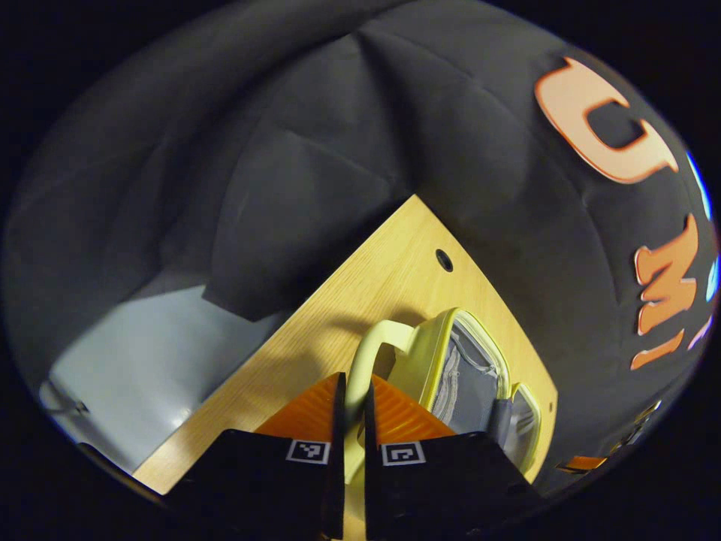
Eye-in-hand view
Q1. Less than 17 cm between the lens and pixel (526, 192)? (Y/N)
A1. N

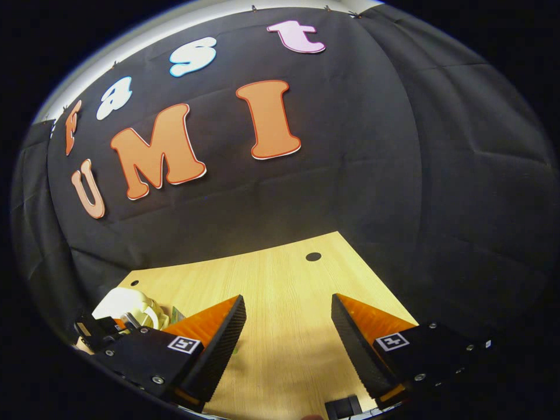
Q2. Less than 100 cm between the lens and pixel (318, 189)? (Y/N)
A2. Y

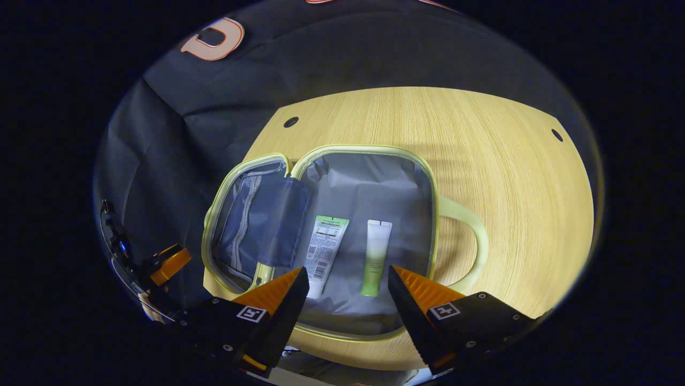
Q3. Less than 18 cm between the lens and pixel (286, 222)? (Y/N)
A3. N

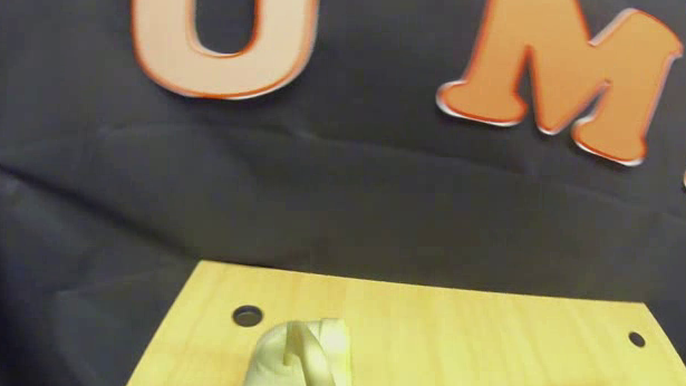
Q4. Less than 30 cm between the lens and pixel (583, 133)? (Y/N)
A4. N

